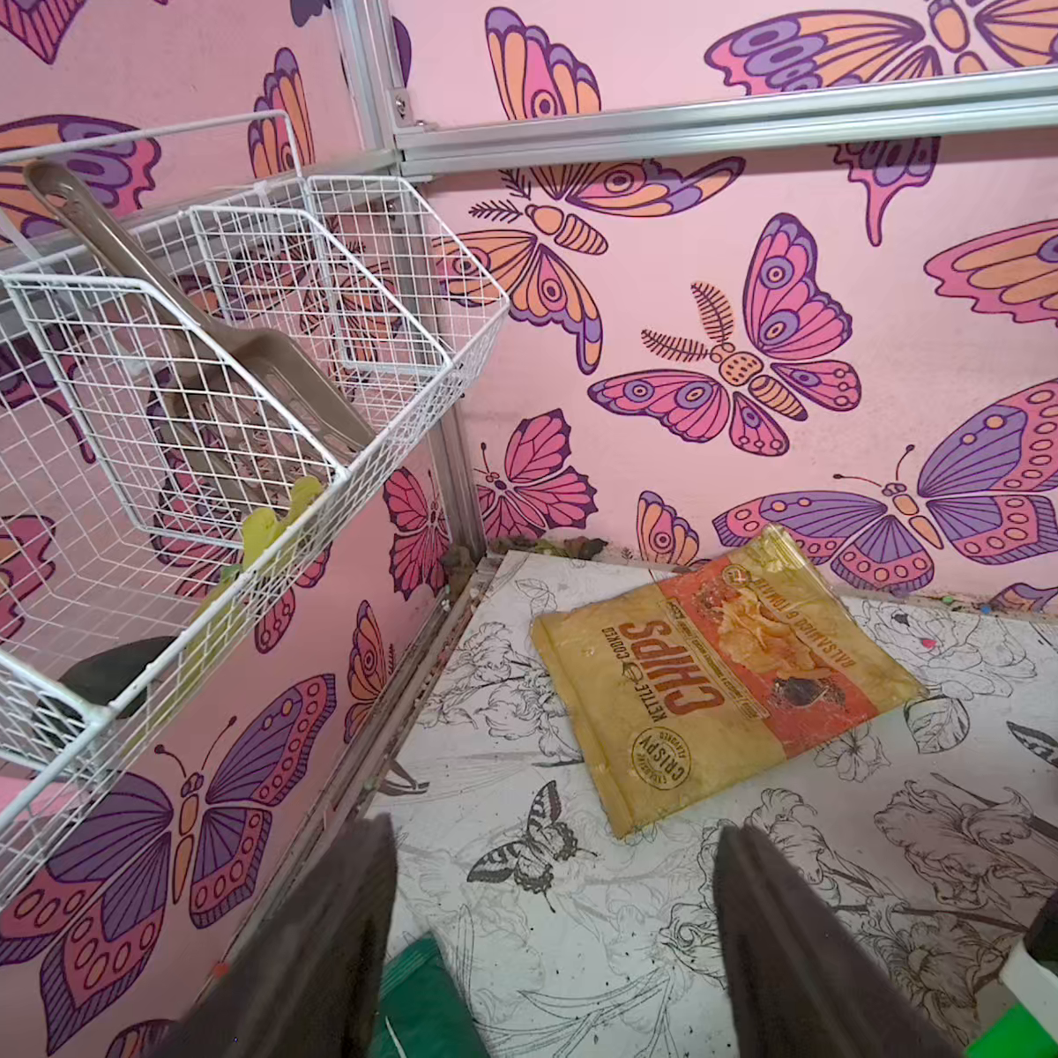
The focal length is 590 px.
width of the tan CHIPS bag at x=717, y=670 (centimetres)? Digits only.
27.7

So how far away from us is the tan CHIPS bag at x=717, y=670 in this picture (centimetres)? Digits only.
52.3

